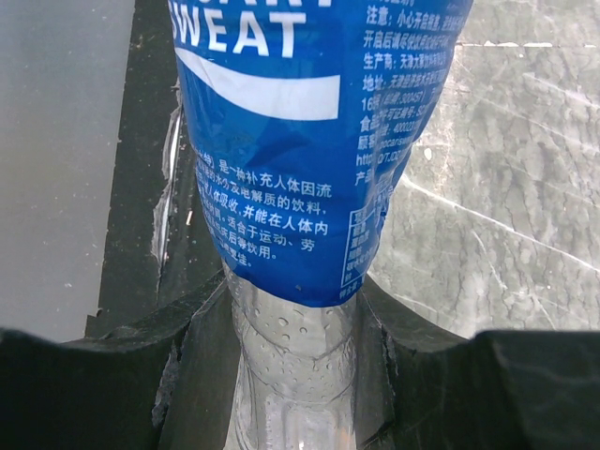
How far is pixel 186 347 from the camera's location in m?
0.08

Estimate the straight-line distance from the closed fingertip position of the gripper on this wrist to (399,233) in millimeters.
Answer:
141

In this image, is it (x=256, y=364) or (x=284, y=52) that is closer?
(x=284, y=52)

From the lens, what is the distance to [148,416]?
64mm

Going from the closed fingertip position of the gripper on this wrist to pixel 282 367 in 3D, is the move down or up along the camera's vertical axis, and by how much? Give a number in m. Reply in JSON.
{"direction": "down", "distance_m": 0.020}

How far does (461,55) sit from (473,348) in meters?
0.29

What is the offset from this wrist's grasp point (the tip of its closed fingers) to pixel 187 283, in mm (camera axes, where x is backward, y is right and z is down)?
(-142, -90, 29)

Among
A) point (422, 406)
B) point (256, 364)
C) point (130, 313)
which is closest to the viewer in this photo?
point (422, 406)

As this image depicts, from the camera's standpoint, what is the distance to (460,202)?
0.866ft

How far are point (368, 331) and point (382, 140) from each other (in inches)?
1.83

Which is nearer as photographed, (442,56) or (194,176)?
(442,56)

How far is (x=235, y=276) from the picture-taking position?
82mm

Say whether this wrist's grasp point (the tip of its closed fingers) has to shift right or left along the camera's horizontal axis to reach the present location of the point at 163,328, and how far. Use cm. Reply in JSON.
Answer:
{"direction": "left", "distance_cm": 2.6}

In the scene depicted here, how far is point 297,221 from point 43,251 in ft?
1.10

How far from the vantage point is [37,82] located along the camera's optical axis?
0.33 meters

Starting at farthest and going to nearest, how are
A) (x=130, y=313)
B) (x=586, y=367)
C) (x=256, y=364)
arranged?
1. (x=130, y=313)
2. (x=256, y=364)
3. (x=586, y=367)

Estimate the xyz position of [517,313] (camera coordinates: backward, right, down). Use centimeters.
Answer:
(-25.3, 14.5, 6.3)

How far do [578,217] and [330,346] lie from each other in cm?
24.4

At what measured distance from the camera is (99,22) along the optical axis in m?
0.32

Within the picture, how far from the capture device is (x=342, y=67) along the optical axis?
0.05 metres

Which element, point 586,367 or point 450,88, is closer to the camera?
point 586,367

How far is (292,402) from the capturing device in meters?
0.11

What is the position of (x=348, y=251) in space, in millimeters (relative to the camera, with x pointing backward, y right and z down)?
(-68, 8, 5)

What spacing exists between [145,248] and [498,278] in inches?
10.54

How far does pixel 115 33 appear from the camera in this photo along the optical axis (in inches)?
12.43

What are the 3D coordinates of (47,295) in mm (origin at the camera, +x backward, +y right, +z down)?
(-309, -220, 62)

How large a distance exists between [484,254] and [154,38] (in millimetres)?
314
